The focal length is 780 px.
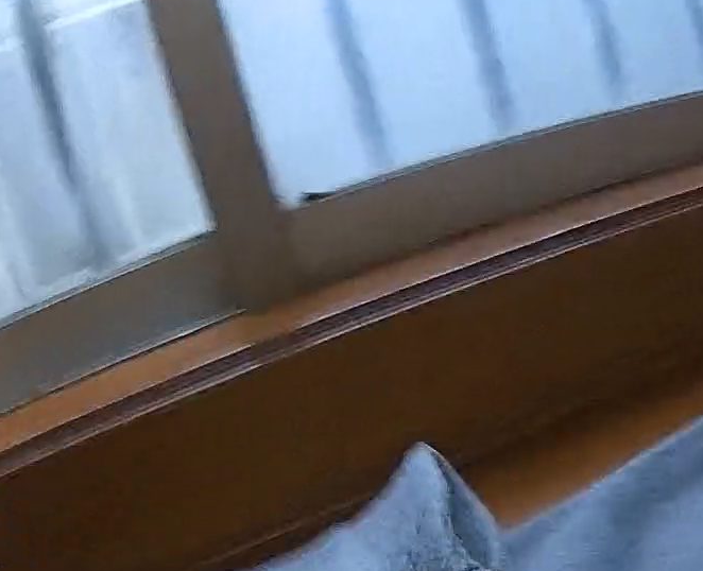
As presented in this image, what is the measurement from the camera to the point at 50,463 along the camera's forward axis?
38.5 cm

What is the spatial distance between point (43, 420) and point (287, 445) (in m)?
0.14

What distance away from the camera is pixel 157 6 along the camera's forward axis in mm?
467

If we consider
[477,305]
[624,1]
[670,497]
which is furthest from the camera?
[624,1]

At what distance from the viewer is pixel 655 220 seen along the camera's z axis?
0.44 meters

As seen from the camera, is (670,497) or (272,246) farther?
(272,246)

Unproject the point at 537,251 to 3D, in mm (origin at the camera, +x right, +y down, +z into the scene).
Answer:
(102, -20, 439)

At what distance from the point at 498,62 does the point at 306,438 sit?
0.32 meters

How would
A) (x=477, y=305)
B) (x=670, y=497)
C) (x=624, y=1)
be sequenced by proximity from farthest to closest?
(x=624, y=1) → (x=477, y=305) → (x=670, y=497)

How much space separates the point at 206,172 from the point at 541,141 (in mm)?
223

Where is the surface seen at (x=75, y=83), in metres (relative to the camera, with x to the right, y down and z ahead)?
(-0.189, -0.142, 0.518)

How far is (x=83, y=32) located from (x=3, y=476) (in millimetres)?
296

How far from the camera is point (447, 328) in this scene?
0.42 m

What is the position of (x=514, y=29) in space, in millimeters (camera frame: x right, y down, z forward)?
(114, -194, 574)

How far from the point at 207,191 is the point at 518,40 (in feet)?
0.84

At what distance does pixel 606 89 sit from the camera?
59.2 cm

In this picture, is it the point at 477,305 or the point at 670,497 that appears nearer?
the point at 670,497

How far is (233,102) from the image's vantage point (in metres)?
0.49

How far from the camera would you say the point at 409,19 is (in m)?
0.56

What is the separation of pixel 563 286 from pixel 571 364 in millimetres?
46

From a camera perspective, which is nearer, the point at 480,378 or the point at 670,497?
the point at 670,497

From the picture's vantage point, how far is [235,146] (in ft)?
1.61

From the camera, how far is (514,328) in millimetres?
433
